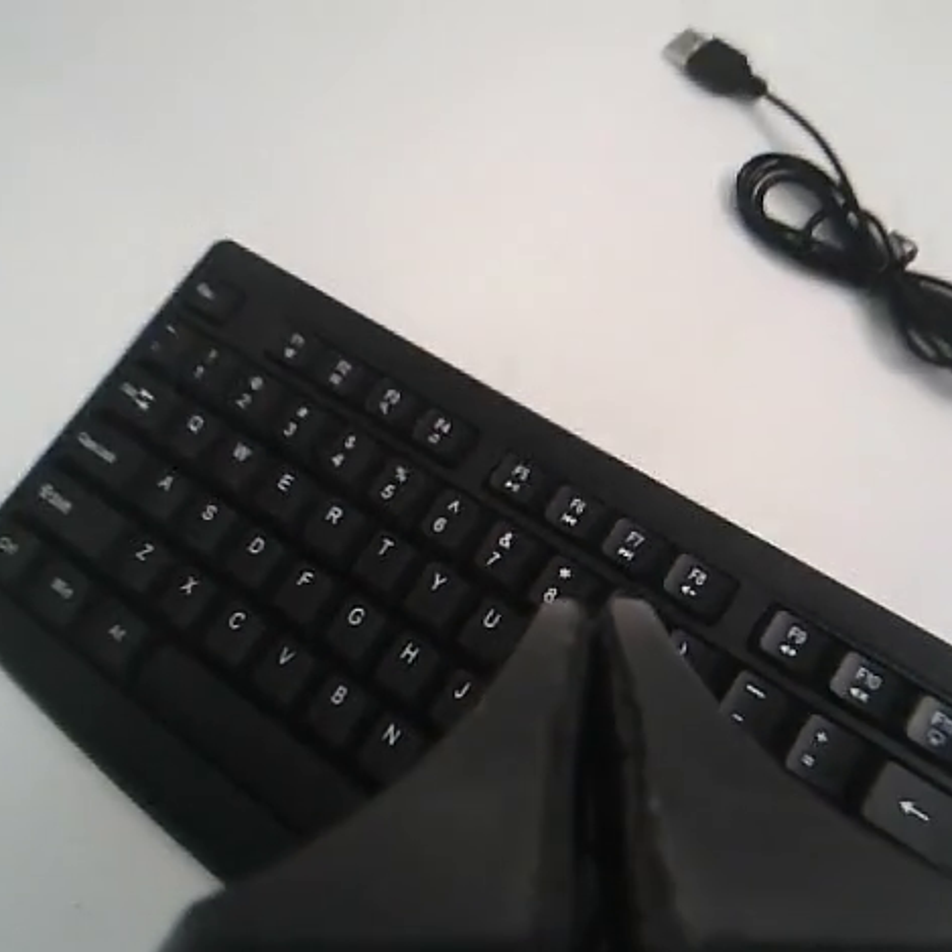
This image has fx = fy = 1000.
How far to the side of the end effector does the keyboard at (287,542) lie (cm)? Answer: Left 8.4cm
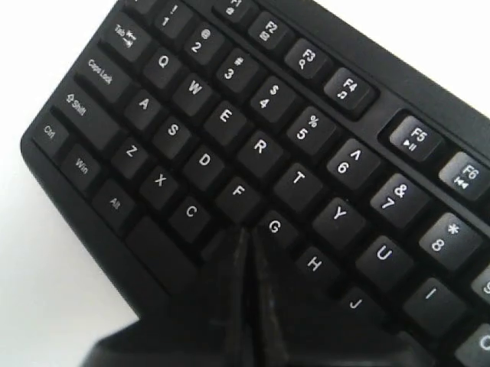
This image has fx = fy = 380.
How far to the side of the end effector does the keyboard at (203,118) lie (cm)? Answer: Left 1.8cm
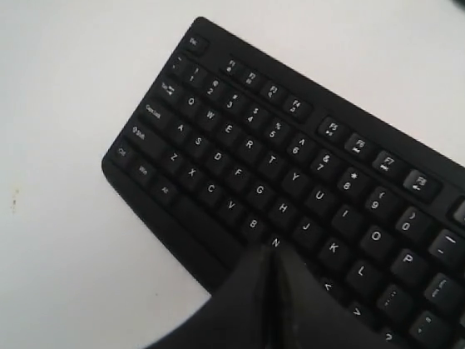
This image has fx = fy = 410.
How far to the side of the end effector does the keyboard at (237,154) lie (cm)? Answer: Left 1.8cm
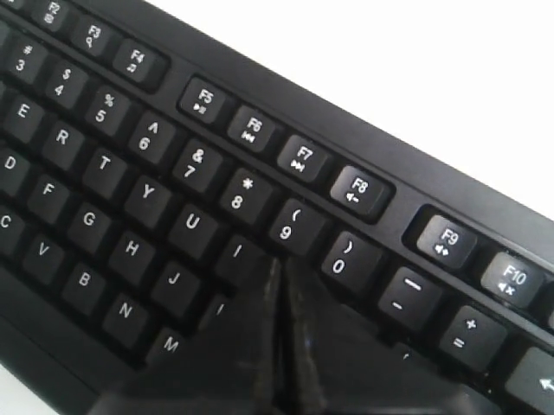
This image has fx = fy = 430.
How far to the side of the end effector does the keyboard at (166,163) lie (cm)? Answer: Left 3.8cm
